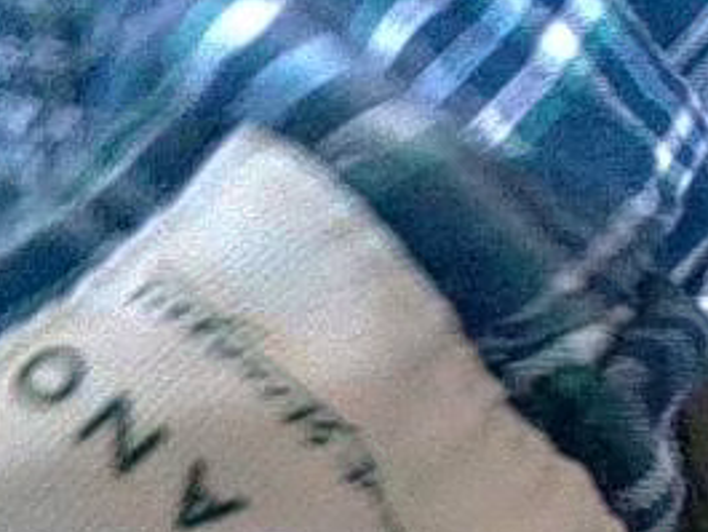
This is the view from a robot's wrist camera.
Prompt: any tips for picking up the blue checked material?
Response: Pinch a fold gently, don't yank it

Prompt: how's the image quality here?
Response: Blurry and grainy, low detail

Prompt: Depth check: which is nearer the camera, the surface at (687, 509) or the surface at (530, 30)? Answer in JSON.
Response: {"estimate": "surface at (687, 509)"}

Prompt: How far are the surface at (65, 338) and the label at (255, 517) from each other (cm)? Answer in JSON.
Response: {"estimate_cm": 1.4}

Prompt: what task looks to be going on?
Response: Probably handling or inspecting a plaid cloth item; unclear

